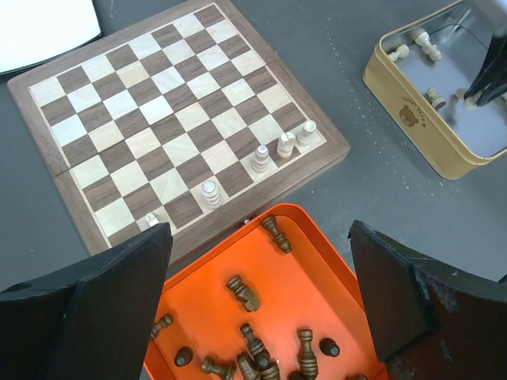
| forward gap from the fingertips along the gripper's pointing direction to the pale pawn at x=287, y=138 | 6.0in |
| TCP lateral offset to the pale pawn at x=287, y=138 | right 1.1in |
| the chessboard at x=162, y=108 along-axis distance ahead of gripper | 8.4in |
